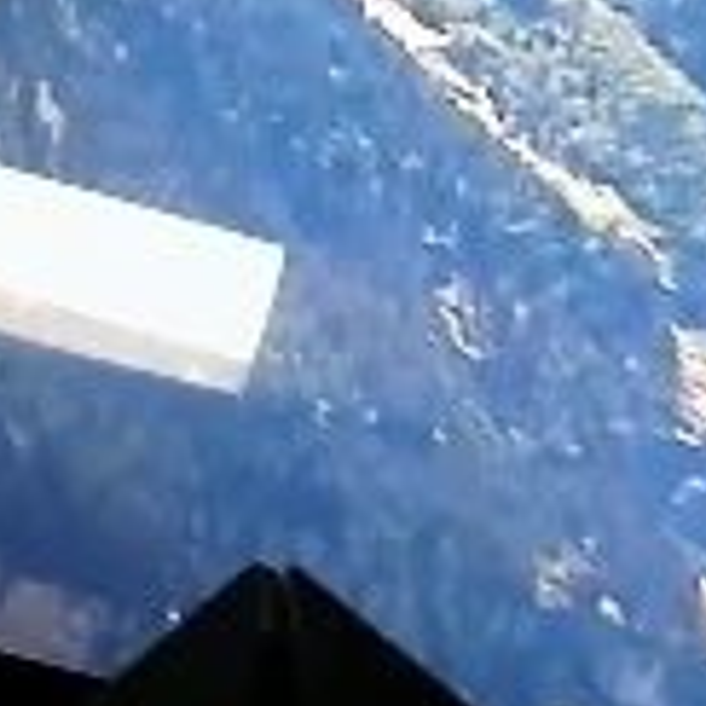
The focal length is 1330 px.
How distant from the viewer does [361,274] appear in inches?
13.55

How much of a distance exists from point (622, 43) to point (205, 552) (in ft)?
0.55

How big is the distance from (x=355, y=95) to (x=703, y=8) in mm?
85

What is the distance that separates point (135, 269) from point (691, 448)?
0.492 feet

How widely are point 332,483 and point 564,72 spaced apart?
0.12 meters

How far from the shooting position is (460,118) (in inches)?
13.33

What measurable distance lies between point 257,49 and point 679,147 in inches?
4.24

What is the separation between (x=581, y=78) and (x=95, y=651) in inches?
7.71

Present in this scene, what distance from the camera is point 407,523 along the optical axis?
0.35 m

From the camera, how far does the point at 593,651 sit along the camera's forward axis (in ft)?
1.16

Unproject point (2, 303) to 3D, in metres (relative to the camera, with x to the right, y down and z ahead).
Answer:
(-0.092, -0.013, 0.346)

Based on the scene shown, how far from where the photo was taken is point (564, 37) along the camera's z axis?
0.34 m

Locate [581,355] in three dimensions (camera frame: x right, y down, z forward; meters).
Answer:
(0.058, 0.001, 0.347)

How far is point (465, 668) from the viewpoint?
1.165 ft

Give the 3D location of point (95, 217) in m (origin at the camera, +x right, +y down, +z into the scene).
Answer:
(-0.067, -0.035, 0.343)

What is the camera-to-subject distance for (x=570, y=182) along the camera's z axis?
1.112 feet

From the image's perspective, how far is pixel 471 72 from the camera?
33.7 centimetres

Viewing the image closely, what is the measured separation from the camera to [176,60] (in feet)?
1.12
